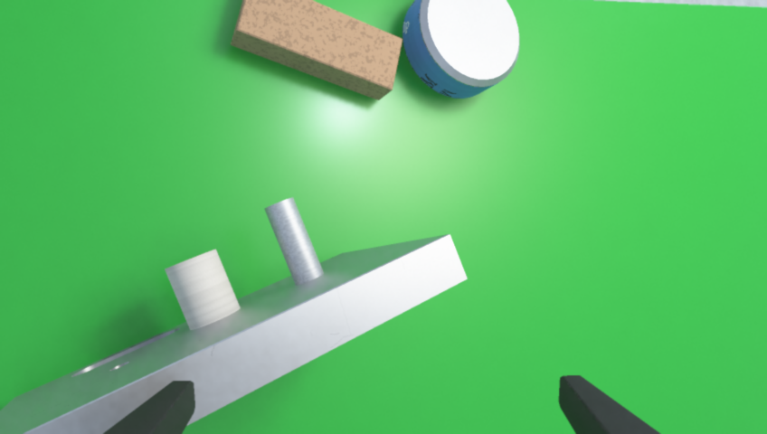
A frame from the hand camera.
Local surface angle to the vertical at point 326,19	90 deg
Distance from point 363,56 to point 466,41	77 mm
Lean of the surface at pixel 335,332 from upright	90 deg
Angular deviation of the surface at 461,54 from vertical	90 deg
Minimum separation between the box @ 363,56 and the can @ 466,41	11 mm
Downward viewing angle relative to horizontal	64 deg
